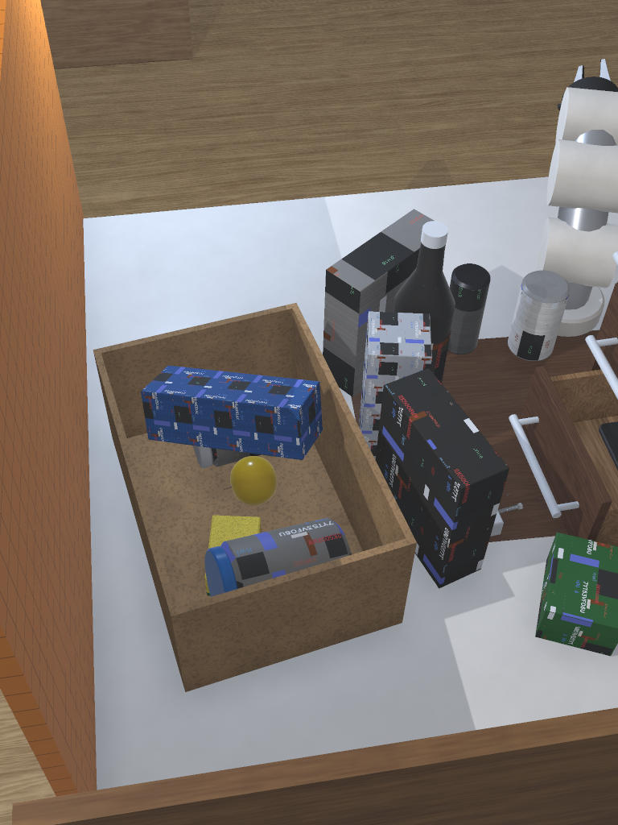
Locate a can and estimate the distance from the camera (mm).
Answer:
(538,315), 1337 mm

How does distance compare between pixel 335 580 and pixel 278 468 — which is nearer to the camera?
pixel 335 580

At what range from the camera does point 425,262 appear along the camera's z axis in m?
1.15

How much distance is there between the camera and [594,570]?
1109mm

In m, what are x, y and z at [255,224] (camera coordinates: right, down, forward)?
(-0.088, -0.310, 1.603)

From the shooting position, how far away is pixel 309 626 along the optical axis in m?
1.06

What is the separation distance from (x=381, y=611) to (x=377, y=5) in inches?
125.49

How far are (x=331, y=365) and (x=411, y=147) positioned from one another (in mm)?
1963

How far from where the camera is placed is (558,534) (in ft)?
3.74

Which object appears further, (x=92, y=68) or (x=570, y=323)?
(x=92, y=68)

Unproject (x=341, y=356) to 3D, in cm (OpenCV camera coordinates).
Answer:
(4.4, -7.6, 132.0)

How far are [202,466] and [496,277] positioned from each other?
0.60 metres

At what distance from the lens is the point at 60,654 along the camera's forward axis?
87.5cm

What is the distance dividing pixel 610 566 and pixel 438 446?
10.18 inches

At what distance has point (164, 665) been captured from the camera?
109.3 centimetres

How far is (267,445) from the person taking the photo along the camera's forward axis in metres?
1.11

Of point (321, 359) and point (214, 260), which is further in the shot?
point (214, 260)

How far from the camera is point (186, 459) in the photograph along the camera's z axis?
127.9 centimetres
